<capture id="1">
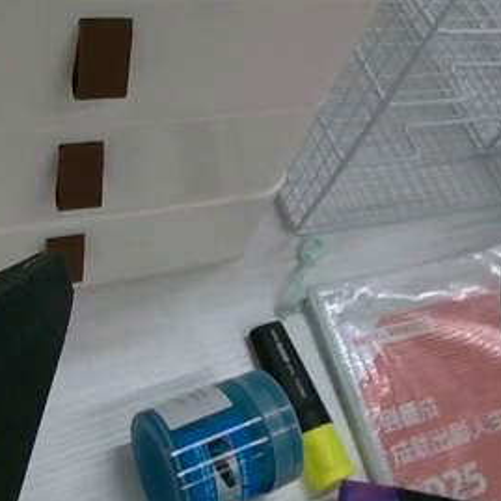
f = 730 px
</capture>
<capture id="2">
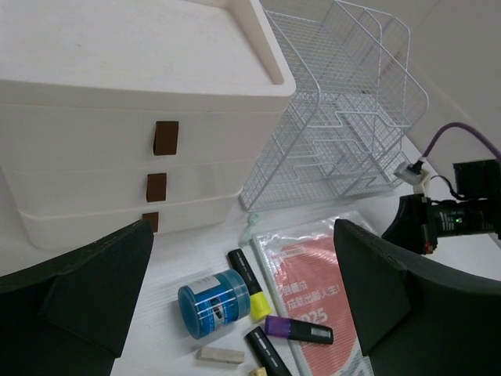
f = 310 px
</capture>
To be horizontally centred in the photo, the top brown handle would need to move right.
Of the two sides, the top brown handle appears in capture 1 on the left.
